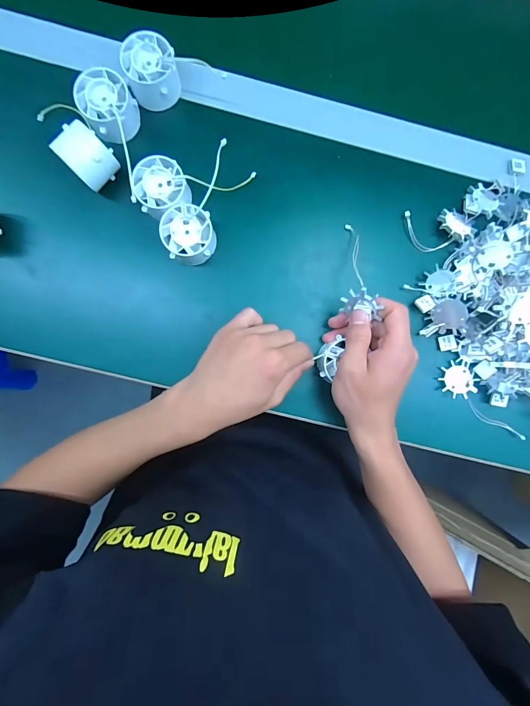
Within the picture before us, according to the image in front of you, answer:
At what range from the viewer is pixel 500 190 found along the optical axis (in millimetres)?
358

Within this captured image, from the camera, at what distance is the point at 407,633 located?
199 mm

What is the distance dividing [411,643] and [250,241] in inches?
15.75

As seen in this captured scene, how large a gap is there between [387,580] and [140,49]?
19.40 inches

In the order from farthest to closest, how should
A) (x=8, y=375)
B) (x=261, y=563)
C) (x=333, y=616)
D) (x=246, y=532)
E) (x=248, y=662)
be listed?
(x=8, y=375), (x=246, y=532), (x=261, y=563), (x=333, y=616), (x=248, y=662)

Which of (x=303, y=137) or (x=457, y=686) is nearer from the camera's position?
(x=457, y=686)

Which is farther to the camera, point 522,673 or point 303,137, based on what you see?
point 303,137

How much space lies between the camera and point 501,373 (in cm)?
35.7

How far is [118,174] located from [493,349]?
42.2 centimetres

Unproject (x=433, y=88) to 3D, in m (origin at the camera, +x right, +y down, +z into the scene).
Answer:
(0.341, -0.536, 0.684)

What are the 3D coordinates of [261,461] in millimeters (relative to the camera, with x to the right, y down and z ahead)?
(-4, 120, 373)

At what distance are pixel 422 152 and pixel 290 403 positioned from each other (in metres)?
0.305

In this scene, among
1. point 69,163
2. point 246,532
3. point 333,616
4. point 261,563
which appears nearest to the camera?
point 333,616

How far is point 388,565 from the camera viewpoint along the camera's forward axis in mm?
248

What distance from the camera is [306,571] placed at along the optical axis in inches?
8.57

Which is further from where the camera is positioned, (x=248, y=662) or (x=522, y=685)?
(x=522, y=685)

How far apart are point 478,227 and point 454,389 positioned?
0.573 feet

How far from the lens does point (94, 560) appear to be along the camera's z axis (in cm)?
21.0

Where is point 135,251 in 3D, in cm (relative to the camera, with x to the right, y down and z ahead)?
(-16.8, -13.2, 43.9)

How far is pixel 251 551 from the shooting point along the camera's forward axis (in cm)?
22.8

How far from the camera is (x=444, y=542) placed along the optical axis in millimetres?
344

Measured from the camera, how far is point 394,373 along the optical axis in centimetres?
29.1

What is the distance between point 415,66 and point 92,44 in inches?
24.20
